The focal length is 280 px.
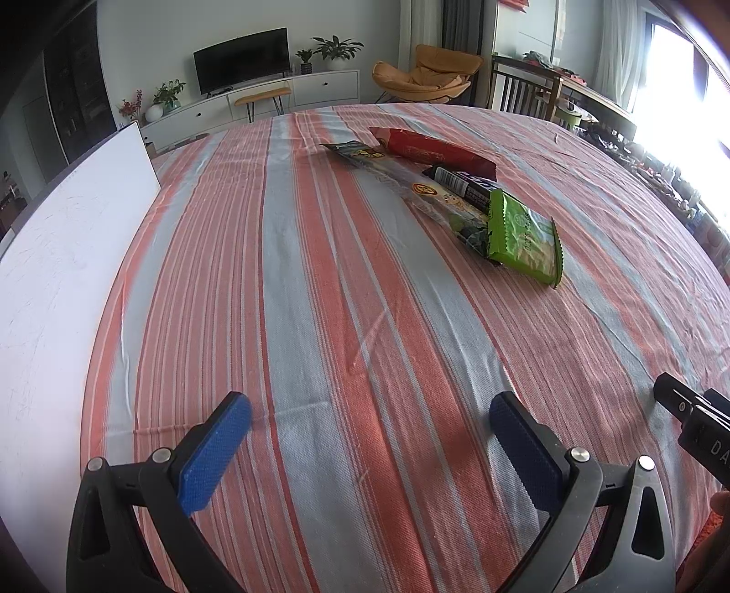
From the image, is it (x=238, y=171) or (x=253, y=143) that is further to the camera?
(x=253, y=143)

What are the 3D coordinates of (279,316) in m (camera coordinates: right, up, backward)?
(-0.046, -0.001, -0.140)

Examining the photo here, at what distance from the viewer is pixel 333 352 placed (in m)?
0.13

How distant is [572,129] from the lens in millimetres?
1213

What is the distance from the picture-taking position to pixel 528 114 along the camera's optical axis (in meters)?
1.40

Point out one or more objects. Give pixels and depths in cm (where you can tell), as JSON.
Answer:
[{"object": "dark bar", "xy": [461, 183], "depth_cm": 19.5}, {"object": "green packet", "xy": [525, 237], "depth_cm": 15.0}, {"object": "striped tablecloth", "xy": [320, 283], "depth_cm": 15.3}, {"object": "white board", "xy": [55, 256]}, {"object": "long clear packet", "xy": [402, 176]}, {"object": "red bag", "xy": [429, 148], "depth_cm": 21.8}]

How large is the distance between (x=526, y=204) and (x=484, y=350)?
16.6 cm

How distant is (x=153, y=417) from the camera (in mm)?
104

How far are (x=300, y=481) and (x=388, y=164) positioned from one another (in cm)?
23.3

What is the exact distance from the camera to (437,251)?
0.17 m

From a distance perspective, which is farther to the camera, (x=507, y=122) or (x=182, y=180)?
(x=507, y=122)

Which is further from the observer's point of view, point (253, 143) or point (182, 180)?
point (253, 143)

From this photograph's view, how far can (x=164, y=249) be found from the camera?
17.9cm

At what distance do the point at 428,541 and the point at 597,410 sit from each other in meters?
0.10

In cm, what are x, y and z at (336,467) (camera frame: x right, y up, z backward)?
(-1.3, -6.0, -9.8)

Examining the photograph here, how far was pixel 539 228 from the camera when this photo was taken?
6.12 inches

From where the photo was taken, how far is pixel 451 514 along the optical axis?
0.09 meters

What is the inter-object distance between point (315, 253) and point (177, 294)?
3.76 inches
